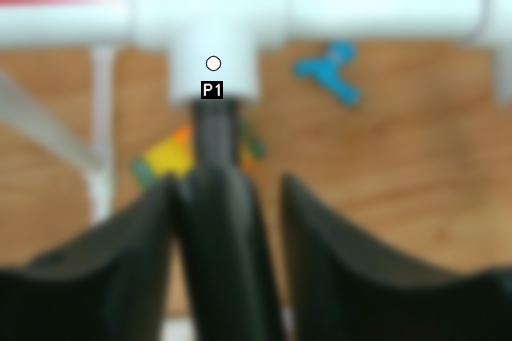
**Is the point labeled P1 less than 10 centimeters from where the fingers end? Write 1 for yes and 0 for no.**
1

